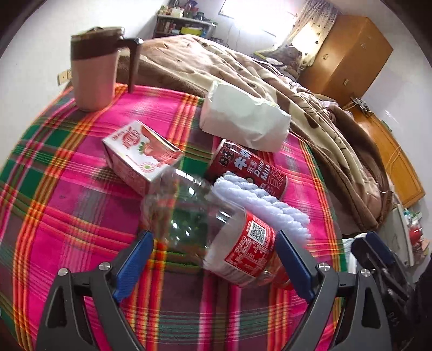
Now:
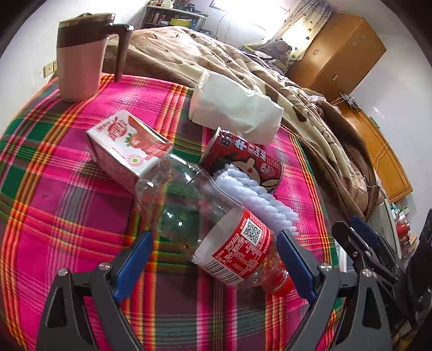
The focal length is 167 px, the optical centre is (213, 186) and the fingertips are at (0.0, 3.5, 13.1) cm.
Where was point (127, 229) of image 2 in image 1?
[139, 230]
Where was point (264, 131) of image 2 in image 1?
[272, 138]
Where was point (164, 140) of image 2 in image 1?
[174, 149]
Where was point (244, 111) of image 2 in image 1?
[253, 119]
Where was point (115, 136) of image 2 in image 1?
[129, 145]
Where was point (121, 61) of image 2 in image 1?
[134, 73]
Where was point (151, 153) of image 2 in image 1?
[162, 161]
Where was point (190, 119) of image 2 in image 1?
[200, 128]
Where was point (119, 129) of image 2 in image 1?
[133, 138]
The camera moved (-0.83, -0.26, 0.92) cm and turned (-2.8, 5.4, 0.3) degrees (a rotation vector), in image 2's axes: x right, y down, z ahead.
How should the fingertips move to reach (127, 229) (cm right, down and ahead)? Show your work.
Same point in image 1: (139, 230)
Lens distortion: too large to triangulate
Depth ≈ 12.4 cm
Right of the camera ≈ -7.2 cm
Down from the camera ≈ 3.7 cm
Offset = (right, down, depth) − fingertips = (-7.2, 3.7, 12.4) − (0.0, 3.5, 13.1) = (-7.2, 0.2, -0.7) cm
Between the fingers? no
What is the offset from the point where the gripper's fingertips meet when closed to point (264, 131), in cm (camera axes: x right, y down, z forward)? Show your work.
Same point in image 1: (272, 138)
Lens distortion: small
Without the rotation = (272, 138) rotated by (2.8, -5.4, -0.3) degrees = (255, 130)
Parallax in x = 255 − 264 = -9 px, too small to triangulate
Depth ≈ 22.6 cm
Right of the camera ≈ 7.4 cm
Down from the camera ≈ -8.1 cm
Offset = (right, down, depth) − fingertips = (7.4, -8.1, 22.6) − (0.0, 3.5, 13.1) = (7.4, -11.6, 9.5) cm
Between the fingers? no
